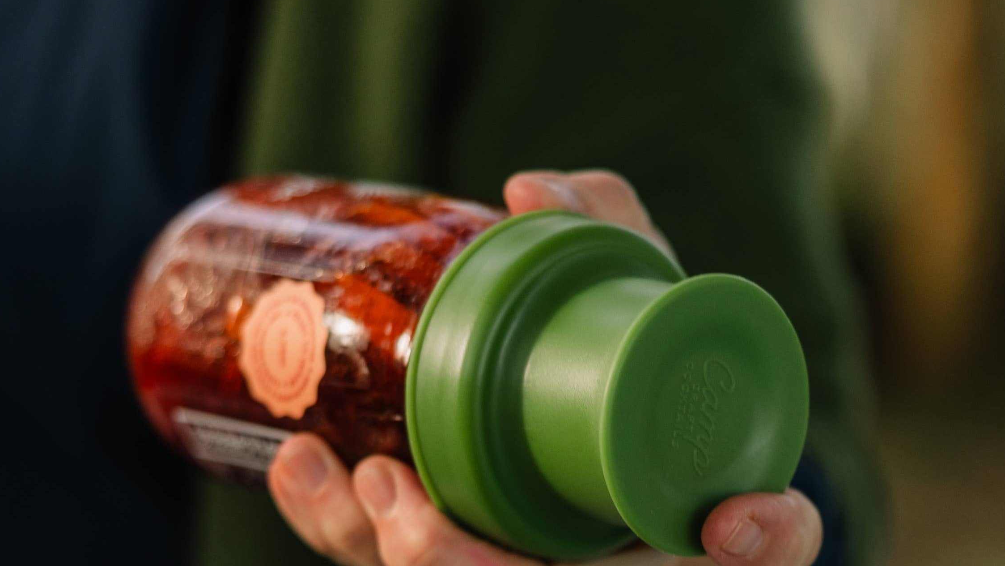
Input: Would the green cap near (598, 392) go between two walls 150 mm apart? (yes/no)
Output: yes
Input: Please estimate the real-world length of the orange circular label near (285, 348), taking its longest visible dimension. Answer in a sentence.
Output: Based on the photo, the length of the orange circular label near (285, 348) is estimated at 34 mm.
Input: Please estimate how far the green cap near (598, 392) lies from the orange circular label near (285, 348). Answer in a sentence.
Output: The distance separating the green cap near (598, 392) and the orange circular label near (285, 348) is roughly 101 mm.
Input: How far away does the orange circular label near (285, 348) sit from the point where this was shot? Answer in a sentence.
Output: Looking through the camera, the orange circular label near (285, 348) is about 597 mm away.
